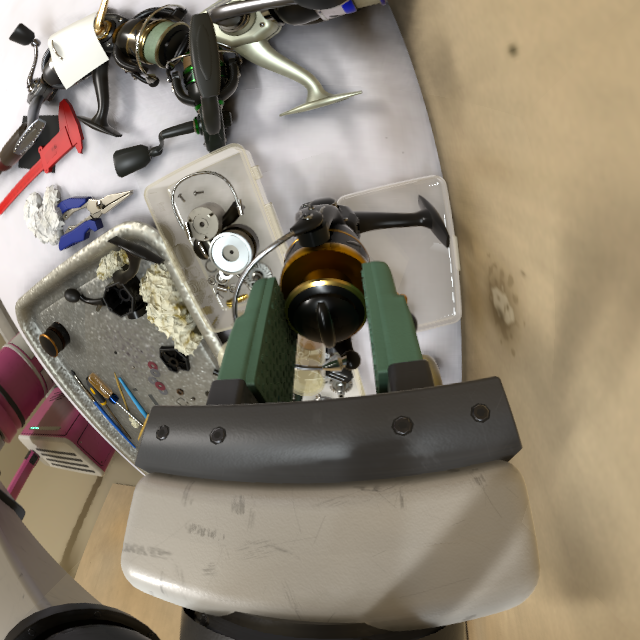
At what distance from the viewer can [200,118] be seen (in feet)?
0.50

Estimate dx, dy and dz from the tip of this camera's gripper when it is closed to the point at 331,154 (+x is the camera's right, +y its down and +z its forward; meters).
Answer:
(0.005, -0.109, 0.058)

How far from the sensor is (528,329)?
12.7cm

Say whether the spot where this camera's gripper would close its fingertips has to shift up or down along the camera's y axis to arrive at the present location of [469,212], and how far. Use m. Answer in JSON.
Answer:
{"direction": "up", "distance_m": 0.062}

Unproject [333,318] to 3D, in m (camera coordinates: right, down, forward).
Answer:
(0.005, -0.001, 0.118)

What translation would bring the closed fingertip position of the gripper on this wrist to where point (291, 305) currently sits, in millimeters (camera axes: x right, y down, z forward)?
(-14, 1, -10)

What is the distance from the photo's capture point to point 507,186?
0.360 ft

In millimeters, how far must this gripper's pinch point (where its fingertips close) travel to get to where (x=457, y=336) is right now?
188

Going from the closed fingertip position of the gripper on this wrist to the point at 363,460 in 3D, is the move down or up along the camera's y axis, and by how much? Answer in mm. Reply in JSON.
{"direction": "down", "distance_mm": 36}

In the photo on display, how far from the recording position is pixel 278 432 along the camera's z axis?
0.06 m

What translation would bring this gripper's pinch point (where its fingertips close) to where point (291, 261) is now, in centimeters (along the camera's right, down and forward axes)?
(-1.5, -1.8, -0.3)

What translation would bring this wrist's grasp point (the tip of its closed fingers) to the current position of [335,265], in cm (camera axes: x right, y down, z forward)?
(0.4, -1.6, -0.3)

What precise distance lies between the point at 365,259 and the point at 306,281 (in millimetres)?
29

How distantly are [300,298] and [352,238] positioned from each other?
0.04 meters

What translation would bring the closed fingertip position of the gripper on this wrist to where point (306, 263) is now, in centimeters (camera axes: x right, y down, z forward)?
(-0.9, -1.7, -0.3)

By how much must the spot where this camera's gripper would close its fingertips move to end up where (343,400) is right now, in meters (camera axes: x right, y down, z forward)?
(0.003, 0.026, -0.064)

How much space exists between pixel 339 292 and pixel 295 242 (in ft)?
0.13

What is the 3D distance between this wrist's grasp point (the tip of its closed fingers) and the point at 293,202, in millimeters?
113

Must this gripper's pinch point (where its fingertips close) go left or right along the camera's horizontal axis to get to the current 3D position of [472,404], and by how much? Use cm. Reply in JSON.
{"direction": "right", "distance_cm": 3.1}

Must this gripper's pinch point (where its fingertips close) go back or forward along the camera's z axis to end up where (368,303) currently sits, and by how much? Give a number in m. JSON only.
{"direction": "back", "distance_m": 0.033}
